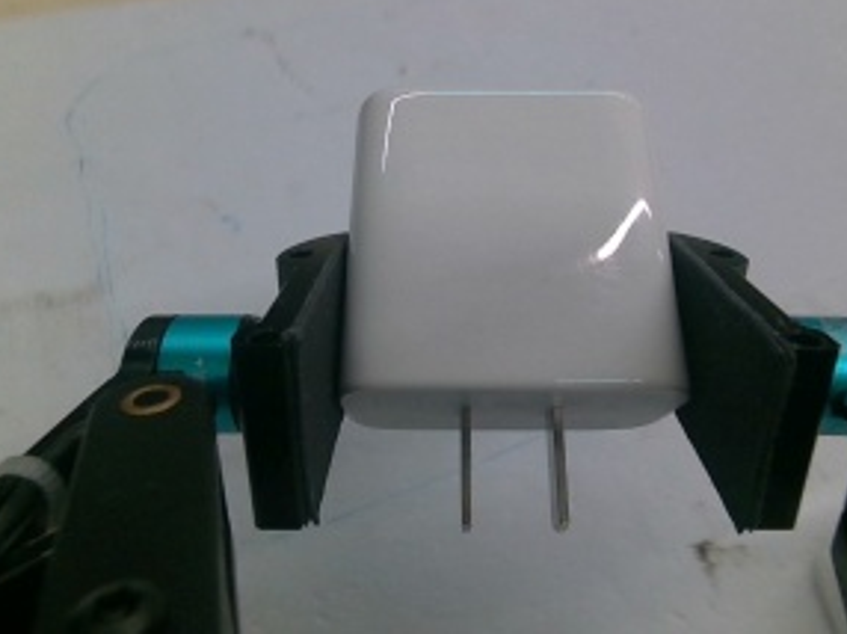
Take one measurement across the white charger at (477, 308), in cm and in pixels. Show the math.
Actual size ≈ 4.8 cm
Endpoints: (347, 308), (676, 308)
Apparent size = 676 - 347 = 329 px
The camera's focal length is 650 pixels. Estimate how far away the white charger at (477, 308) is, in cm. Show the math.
Distance from the camera = focal length × actual size / apparent size = 650 × 4.8 / 329 = 9.5 cm
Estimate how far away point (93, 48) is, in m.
0.225
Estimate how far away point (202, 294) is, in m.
0.175
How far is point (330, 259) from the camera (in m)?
0.096
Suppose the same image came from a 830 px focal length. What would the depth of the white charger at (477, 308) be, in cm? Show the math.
Distance from the camera = focal length × actual size / apparent size = 830 × 4.8 / 329 = 12.1 cm
